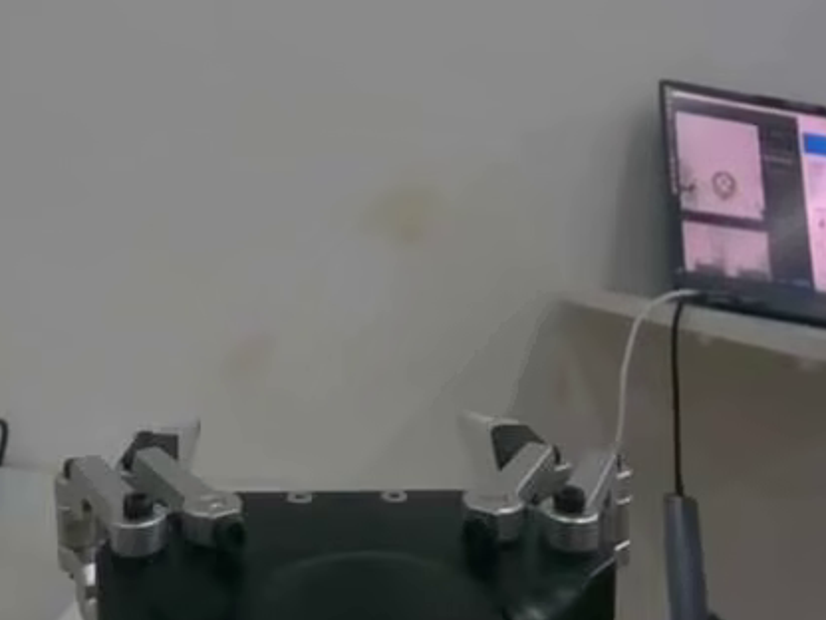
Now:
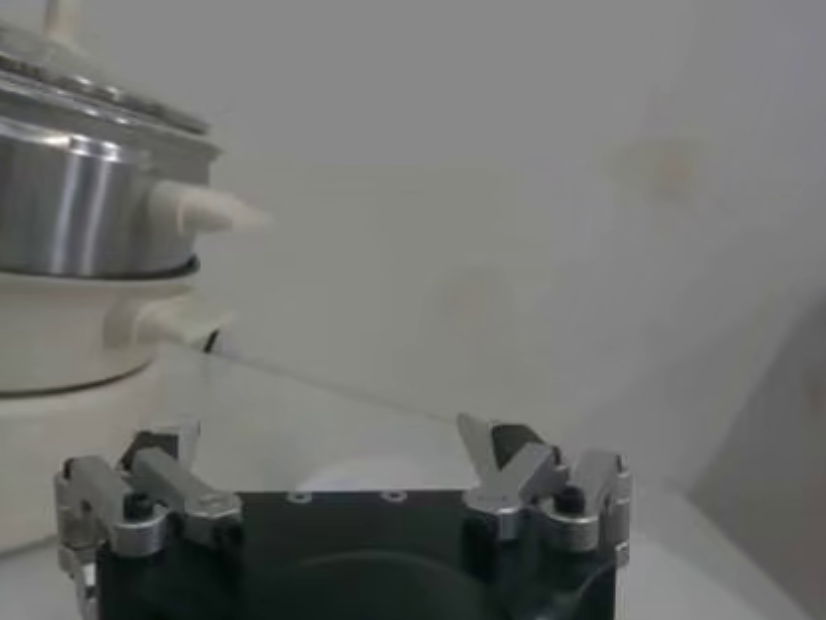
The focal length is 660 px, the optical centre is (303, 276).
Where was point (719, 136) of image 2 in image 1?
[447, 181]
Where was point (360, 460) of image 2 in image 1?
hidden
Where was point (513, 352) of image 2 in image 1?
[304, 405]
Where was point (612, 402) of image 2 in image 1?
[401, 433]
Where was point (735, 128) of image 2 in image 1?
[458, 173]
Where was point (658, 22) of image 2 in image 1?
[378, 89]
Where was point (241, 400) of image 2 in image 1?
[29, 516]
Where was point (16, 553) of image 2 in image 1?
out of view
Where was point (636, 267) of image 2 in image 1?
[399, 307]
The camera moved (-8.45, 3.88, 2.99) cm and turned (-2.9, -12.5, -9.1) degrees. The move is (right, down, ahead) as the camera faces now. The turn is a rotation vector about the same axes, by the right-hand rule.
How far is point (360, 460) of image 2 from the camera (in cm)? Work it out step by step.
Same point in image 1: hidden, so can't triangulate
Depth: about 55.0 cm
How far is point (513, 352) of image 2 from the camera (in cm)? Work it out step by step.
Same point in image 1: (304, 405)
Lens distortion: small
With the camera's turn undone = (304, 405) rotated by (2.9, 12.5, 9.1) degrees = (431, 383)
Disparity in x = 431 - 513 = -82 px
Pixels from centre = 431 - 303 = 128 px
Depth = (focal length * move right - pixels from centre * move ahead) / disparity = (660 * (-8.45) - 128 * 2.99) / (-82) = (-5577 - 382.72) / (-82) = -5959.72 / (-82) = 72.7 cm
